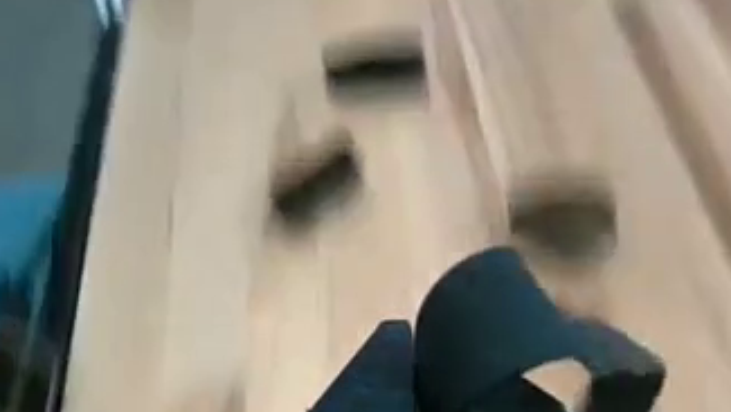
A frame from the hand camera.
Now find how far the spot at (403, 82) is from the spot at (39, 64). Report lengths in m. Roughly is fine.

roughly 0.29 m

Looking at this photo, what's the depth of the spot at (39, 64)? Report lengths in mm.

roughly 537 mm

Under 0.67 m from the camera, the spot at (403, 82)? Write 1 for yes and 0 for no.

1

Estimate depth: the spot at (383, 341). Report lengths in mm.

roughly 94 mm

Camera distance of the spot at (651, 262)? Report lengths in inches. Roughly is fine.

roughly 13 in

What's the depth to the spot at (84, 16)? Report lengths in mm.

roughly 558 mm

